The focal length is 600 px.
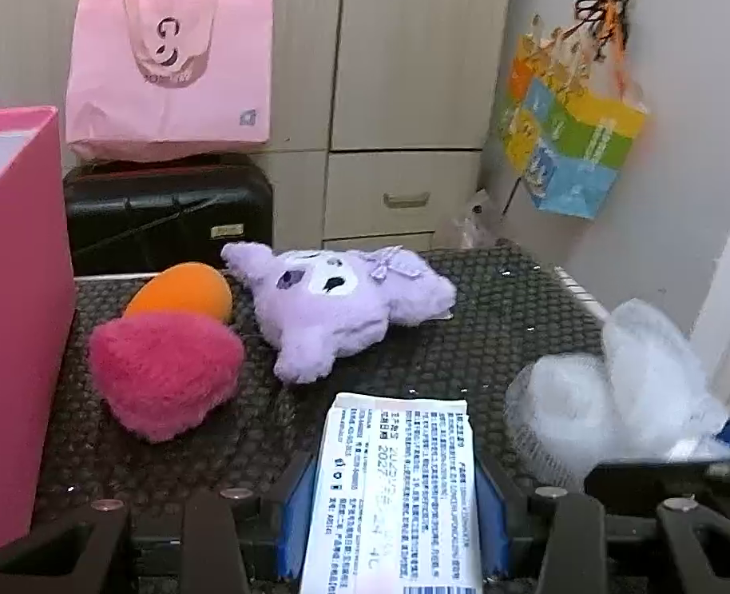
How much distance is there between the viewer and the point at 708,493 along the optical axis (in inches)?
4.92

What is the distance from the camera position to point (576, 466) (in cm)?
17.0

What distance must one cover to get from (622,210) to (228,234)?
59.1cm

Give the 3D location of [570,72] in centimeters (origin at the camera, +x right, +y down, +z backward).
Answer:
(28.8, -32.2, -77.0)

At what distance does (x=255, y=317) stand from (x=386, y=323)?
7.4 centimetres

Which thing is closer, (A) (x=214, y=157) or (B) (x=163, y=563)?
(B) (x=163, y=563)

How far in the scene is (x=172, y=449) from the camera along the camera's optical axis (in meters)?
0.22

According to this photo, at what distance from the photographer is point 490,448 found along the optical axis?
0.24 metres

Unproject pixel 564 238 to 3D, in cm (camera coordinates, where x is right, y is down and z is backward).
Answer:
(34.5, -10.4, -99.7)

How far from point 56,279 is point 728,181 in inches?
28.25

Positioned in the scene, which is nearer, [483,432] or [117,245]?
[483,432]

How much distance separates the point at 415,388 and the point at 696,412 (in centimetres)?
13.3

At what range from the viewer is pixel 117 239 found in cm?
80.8

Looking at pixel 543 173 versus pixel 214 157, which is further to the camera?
pixel 214 157

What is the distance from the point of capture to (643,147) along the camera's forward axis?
0.78 metres

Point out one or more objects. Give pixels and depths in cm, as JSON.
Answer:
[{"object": "tabletop", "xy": [541, 306], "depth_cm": 33.8}, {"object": "flat tissue pack", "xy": [394, 514], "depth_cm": 12.5}]

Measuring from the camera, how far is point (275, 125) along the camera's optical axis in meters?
1.04

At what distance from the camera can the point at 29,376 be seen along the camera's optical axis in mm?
203
